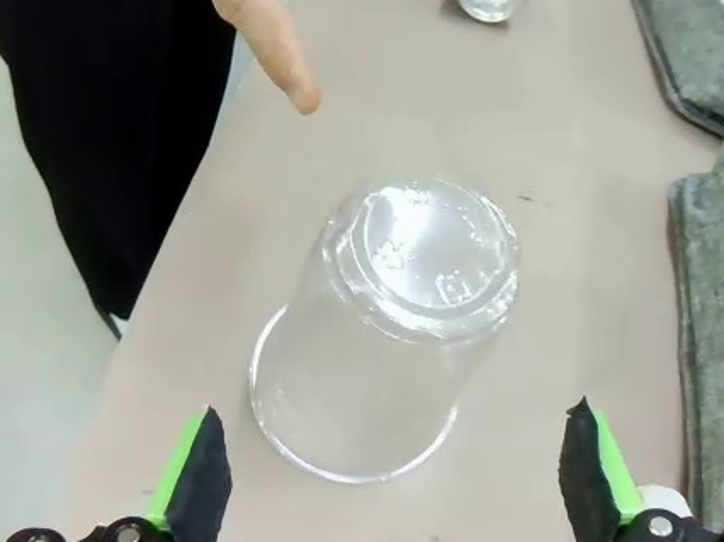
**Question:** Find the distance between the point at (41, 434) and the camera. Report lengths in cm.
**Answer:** 102.0 cm.

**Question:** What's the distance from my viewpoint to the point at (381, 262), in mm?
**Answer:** 159 mm.

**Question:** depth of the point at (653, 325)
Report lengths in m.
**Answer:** 0.309 m.

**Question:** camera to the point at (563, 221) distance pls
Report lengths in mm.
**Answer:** 331 mm.

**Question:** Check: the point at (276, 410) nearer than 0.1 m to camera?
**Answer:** No.

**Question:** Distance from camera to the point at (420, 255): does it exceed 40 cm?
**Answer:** No.

